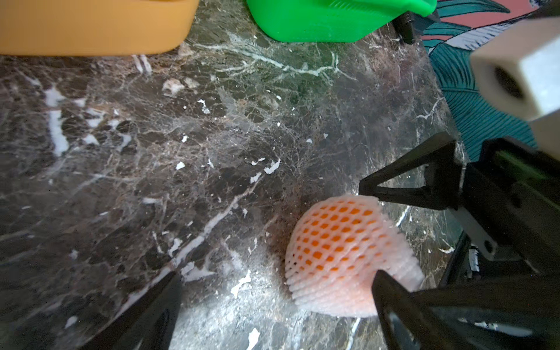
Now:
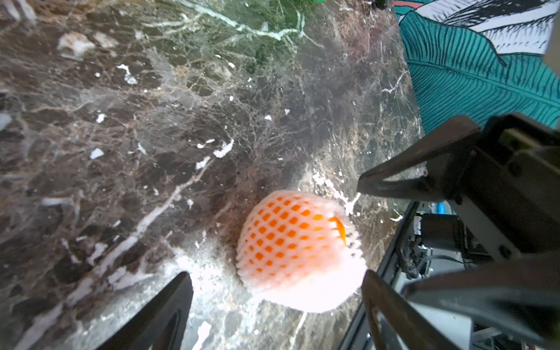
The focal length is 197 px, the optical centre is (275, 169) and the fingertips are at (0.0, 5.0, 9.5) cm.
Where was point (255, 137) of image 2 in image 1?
[298, 158]
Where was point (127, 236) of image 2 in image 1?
[197, 235]
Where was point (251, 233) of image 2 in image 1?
[300, 240]
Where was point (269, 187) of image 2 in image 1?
[311, 204]
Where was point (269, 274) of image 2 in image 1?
[321, 277]
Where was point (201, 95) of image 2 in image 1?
[255, 121]
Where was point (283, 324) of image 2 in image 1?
[327, 347]
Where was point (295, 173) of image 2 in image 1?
[334, 193]
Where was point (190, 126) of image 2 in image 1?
[247, 146]
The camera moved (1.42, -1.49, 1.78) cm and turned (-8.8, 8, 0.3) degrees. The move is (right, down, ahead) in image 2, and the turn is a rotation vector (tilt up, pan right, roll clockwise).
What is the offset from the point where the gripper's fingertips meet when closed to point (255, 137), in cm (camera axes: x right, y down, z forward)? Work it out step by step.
In image 1: (298, 158)
Lens distortion: small
With the camera's turn undone = (298, 158) rotated by (8.8, -8, -0.3) degrees = (270, 127)
Parallax in x = 270 − 255 = 15 px
Pixels from centre = 270 − 275 = -5 px
Depth = (focal length × move right − pixels from centre × move ahead) ÷ parallax = (197 × 1.42 − (-5) × 1.78) ÷ 15 = (279.74 − (-8.9)) ÷ 15 = 288.64 ÷ 15 = 19.2 cm
Right of the camera ≈ -1.9 cm
Down from the camera ≈ -2.9 cm
Offset = (right, down, depth) − fingertips = (-1.9, -2.9, 19.2) − (0.0, 5.0, 9.5) = (-1.9, -7.9, 9.7) cm
Would the fingertips close on that exact spot? no
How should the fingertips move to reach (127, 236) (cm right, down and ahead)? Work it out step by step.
In image 1: (197, 235)
Lens distortion: small
With the camera's turn undone = (197, 235) rotated by (8.8, -8, -0.3) degrees = (167, 206)
Parallax in x = 167 − 127 = 40 px
Pixels from centre = 167 − 275 = -108 px
Depth = (focal length × move right − pixels from centre × move ahead) ÷ parallax = (197 × 1.42 − (-108) × 1.78) ÷ 40 = (279.74 − (-192.24)) ÷ 40 = 471.98 ÷ 40 = 11.8 cm
Right of the camera ≈ -8.8 cm
Down from the camera ≈ 3.8 cm
Offset = (right, down, depth) − fingertips = (-8.8, 3.8, 11.8) − (0.0, 5.0, 9.5) = (-8.8, -1.2, 2.3) cm
Would the fingertips close on that exact spot? no
